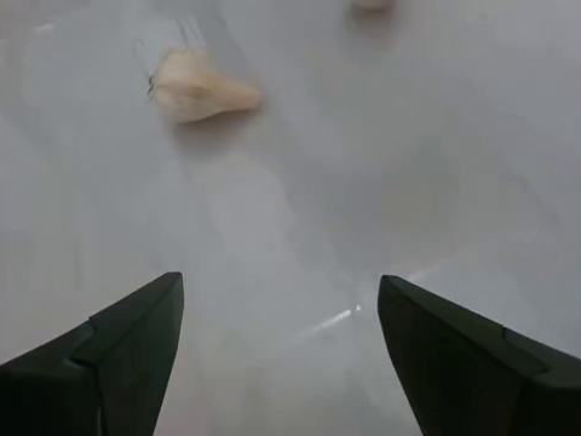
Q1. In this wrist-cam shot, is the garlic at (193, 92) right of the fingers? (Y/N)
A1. N

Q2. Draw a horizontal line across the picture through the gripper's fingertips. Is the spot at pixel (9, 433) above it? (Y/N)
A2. N

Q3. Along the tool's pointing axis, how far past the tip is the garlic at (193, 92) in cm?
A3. 13.8 cm

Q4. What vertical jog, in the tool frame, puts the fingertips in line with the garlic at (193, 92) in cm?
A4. up 4.5 cm

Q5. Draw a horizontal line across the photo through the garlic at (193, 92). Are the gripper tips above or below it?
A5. below

